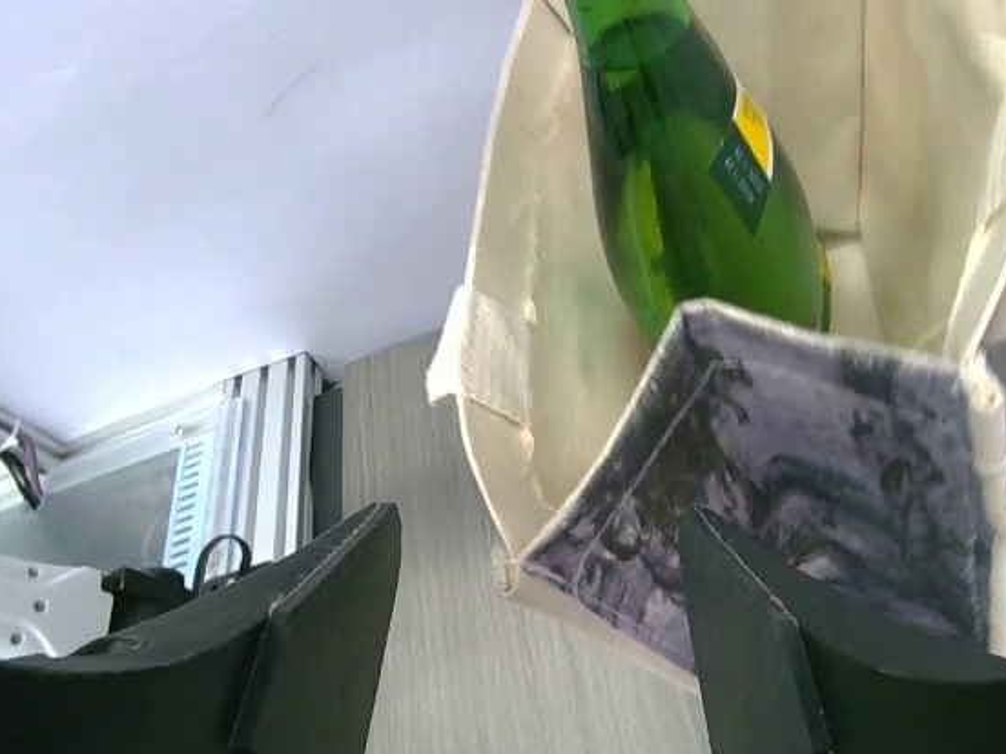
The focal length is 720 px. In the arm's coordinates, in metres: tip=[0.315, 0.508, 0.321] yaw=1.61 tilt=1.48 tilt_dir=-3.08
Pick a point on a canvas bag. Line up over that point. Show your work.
Canvas bag: at (939, 126)
Where the gripper would land: (565, 564)
Gap right in the picture ≈ 0.156 m
Gap up in the picture ≈ 0.228 m
Picture right, in the arm's axes = (cos(yaw), sin(yaw)) = (cos(1.61), sin(1.61)) = (-0.039, 0.999)
Picture up, in the arm's axes = (-sin(yaw), cos(yaw)) = (-0.999, -0.039)
Move = gap right × picture right + gap up × picture up = 0.156 × (-0.039, 0.999) + 0.228 × (-0.999, -0.039) = (-0.234, 0.147) m
Target = tip + move = (0.315, 0.508) + (-0.234, 0.147) = (0.081, 0.655) m
Distance to move = √((-0.234)² + 0.147²) = 0.276 m
Lined up already (within 0.02 m)? 0.276 ≥ 0.02, so no
